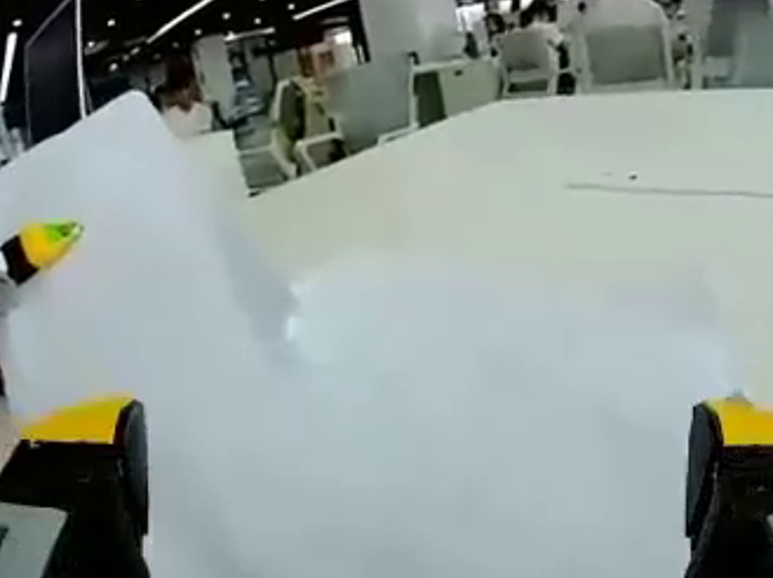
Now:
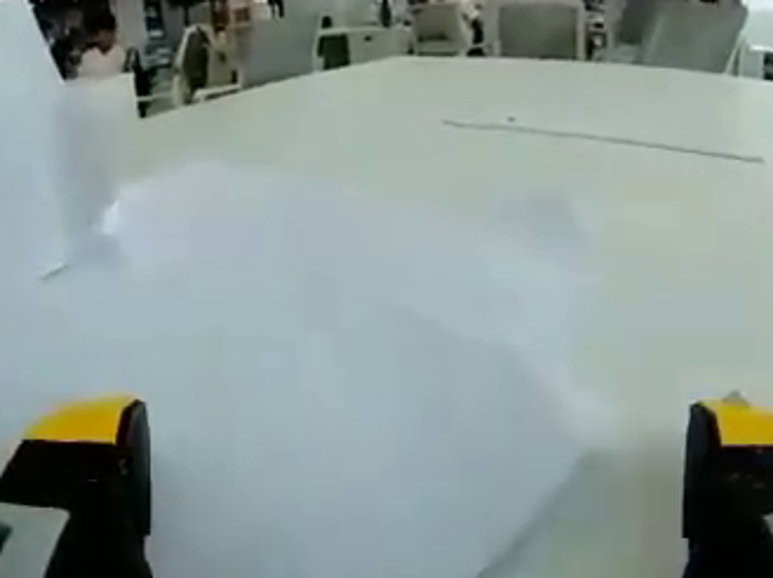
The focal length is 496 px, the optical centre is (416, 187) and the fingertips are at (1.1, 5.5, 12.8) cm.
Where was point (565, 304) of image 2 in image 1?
[705, 367]
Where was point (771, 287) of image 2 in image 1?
out of view
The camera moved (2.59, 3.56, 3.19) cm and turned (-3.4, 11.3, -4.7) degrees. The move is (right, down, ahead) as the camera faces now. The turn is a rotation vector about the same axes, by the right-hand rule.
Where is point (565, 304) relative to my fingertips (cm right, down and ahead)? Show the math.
Same point in image 1: (705, 367)
Lens distortion: too large to triangulate
Estimated depth ≈ 18.7 cm
Right of the camera ≈ 5.9 cm
Down from the camera ≈ 4.7 cm
From the fingertips = (right, down, depth) - fingertips = (5.9, 4.7, 18.7) - (1.1, 5.5, 12.8) = (4.8, -0.8, 5.9) cm
If I closed now, would that point be between the fingertips? no
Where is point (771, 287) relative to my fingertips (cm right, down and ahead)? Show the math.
Same point in image 1: out of view, so can't triangulate
Estimated depth ≈ 17.6 cm
Right of the camera ≈ 15.8 cm
Down from the camera ≈ 4.5 cm
From the fingertips = (right, down, depth) - fingertips = (15.8, 4.5, 17.6) - (1.1, 5.5, 12.8) = (14.7, -1.0, 4.8) cm
If I closed now, would that point be between the fingertips? no
